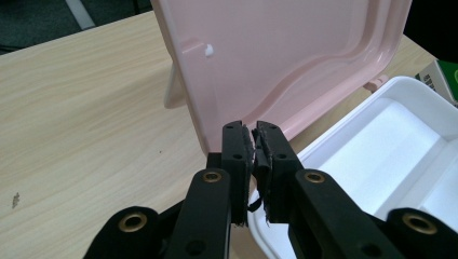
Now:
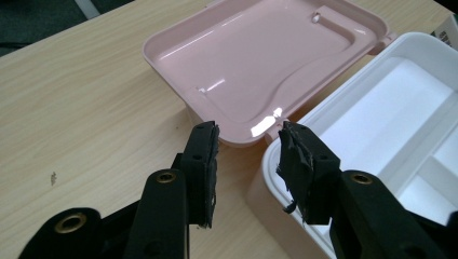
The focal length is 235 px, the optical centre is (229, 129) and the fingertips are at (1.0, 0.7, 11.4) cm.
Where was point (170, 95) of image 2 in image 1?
[156, 116]
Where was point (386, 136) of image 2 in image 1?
[376, 180]
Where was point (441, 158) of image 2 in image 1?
[430, 207]
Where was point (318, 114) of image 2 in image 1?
[313, 151]
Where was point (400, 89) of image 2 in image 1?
[390, 130]
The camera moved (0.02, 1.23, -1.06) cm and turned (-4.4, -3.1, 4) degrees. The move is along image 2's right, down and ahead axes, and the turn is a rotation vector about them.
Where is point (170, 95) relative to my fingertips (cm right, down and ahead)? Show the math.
Match in image 1: (156, 116)
Lens distortion: small
Corrected for the turn = (156, 116) rotated by (4.4, 3.1, -4) degrees = (168, 103)
Disparity in y = 103 − 95 = 8 px, too small to triangulate
Estimated depth ≈ 32.9 cm
Right of the camera = (x − centre x) × depth ÷ focal length = (170 − 229) × 32.9 ÷ 235 = -8.3 cm
Down from the camera = (y − centre y) × depth ÷ focal length = (95 − 129) × 32.9 ÷ 235 = -4.8 cm
From the fingertips = (right, down, depth) − fingertips = (-8.3, -4.8, 32.9) − (1.0, 0.7, 11.4) = (-9.3, -5.5, 21.5) cm
If I closed now, would that point be between the fingertips? no
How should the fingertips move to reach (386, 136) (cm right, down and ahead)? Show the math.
Match in image 1: (376, 180)
Lens distortion: small
Corrected for the turn = (376, 180) rotated by (4.4, 3.1, -4) degrees = (395, 152)
Disparity in y = 152 − 136 = 16 px
Pixels from centre = 152 − 129 = 23 px
Depth = (focal length × move down − pixels from centre × move ahead) ÷ disparity = (235 × 1.23 − 23 × (-1.06)) ÷ 16 = (289.05 − (-24.38)) ÷ 16 = 313.43 ÷ 16 = 19.6 cm
Right of the camera = (x − centre x) × depth ÷ focal length = (386 − 229) × 19.6 ÷ 235 = 13.1 cm
Down from the camera = (y − centre y) × depth ÷ focal length = (136 − 129) × 19.6 ÷ 235 = 0.6 cm
From the fingertips = (right, down, depth) − fingertips = (13.1, 0.6, 19.6) − (1.0, 0.7, 11.4) = (12.1, -0.1, 8.2) cm
If I closed now, would that point be between the fingertips? no
